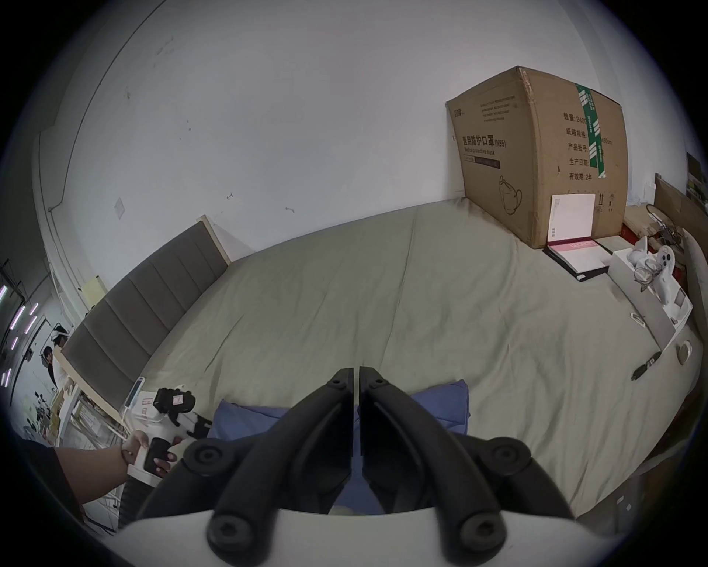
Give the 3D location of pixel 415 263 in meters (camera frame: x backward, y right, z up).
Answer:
(-0.564, 0.172, 0.058)

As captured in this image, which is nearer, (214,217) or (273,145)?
(273,145)

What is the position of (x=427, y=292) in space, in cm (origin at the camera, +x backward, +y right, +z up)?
(-45.4, 16.6, -1.9)

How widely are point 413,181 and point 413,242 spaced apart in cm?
47.8

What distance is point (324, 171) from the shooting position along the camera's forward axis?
0.946 meters

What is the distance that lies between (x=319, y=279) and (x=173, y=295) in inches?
33.00

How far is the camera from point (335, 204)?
104.4 centimetres

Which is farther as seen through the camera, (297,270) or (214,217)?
(214,217)

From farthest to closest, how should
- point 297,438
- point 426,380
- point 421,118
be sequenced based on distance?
point 421,118
point 426,380
point 297,438

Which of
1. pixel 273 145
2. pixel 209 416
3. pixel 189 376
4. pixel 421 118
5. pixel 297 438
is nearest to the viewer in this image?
pixel 297 438

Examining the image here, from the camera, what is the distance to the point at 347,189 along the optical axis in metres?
0.995

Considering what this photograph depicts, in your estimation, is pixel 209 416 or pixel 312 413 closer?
pixel 312 413

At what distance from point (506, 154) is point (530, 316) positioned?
0.489 meters

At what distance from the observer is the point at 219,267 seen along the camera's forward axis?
1175 millimetres

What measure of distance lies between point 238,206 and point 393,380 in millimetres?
1239

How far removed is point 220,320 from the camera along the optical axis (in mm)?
649

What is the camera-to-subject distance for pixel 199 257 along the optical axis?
1.026 m

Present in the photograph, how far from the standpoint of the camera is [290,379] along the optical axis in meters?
0.369

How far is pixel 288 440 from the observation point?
51mm

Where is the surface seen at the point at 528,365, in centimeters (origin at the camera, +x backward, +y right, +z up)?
(-23.7, 27.4, -12.8)

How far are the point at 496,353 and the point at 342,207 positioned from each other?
0.972 metres

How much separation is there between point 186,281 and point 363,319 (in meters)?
1.045

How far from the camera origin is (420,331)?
14.74 inches
